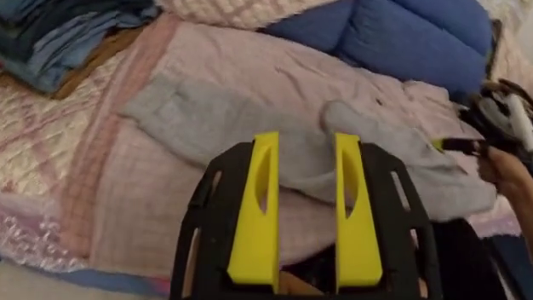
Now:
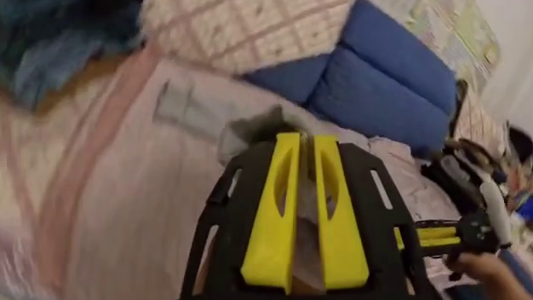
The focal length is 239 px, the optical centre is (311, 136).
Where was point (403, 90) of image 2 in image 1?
[436, 31]
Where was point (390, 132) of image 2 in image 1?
[425, 75]
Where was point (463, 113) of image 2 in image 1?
[499, 55]
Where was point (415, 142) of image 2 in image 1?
[452, 85]
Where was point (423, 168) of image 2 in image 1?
[461, 112]
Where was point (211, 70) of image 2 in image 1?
[233, 26]
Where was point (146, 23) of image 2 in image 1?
out of view
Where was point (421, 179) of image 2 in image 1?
[459, 123]
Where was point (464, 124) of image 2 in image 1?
[501, 66]
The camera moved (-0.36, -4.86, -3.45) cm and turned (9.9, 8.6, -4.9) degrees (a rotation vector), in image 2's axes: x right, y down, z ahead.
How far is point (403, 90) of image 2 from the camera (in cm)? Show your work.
Same point in image 1: (436, 31)
Lens distortion: too large to triangulate
Estimated depth ~ 159.0 cm
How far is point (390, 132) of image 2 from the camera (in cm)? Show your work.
Same point in image 1: (425, 75)
Lens distortion: too large to triangulate
Estimated depth ~ 159.9 cm
